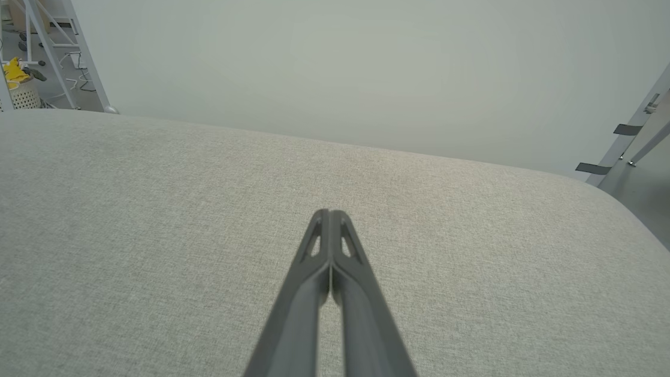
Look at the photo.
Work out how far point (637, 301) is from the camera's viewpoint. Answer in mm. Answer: 269 mm.
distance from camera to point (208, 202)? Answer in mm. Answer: 304 mm.
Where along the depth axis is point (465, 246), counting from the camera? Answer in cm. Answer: 29.4 cm.
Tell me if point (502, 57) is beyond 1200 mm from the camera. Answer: No.
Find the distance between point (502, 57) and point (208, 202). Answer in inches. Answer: 21.1 in.
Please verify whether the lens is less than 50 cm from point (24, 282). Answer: Yes.
